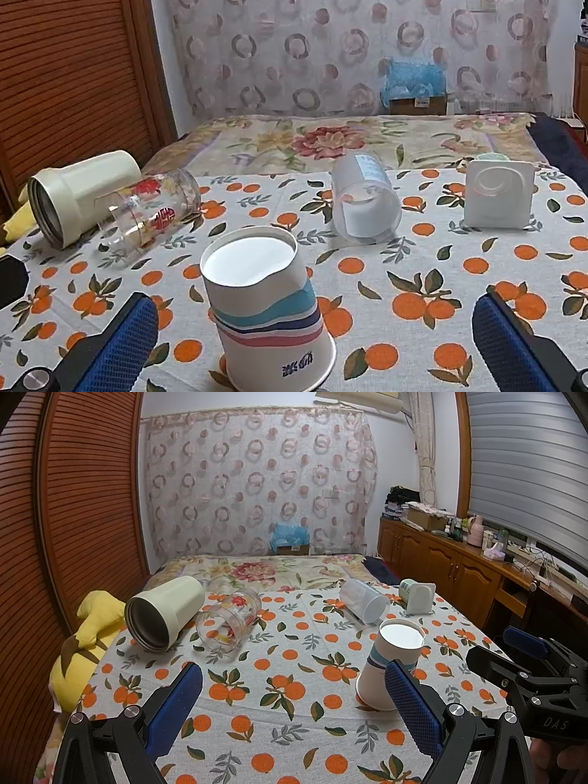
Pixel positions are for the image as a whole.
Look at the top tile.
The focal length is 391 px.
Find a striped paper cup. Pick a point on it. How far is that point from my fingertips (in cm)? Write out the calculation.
Where the fingertips would meet: at (319, 297), depth ≈ 12.9 cm
Striped paper cup: at (270, 314), depth ≈ 18.6 cm
Forward = object depth - fingertip depth = 18.6 - 12.9 = 5.7 cm
Right of the fingertips ≈ -2.4 cm
Down from the fingertips ≈ 2.5 cm
Straight-line distance = √(forward² + right² + down²) = √(5.7² + (-2.4)² + 2.5²) = 6.7 cm
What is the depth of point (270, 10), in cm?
206.5
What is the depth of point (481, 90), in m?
1.998
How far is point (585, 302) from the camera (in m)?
0.228
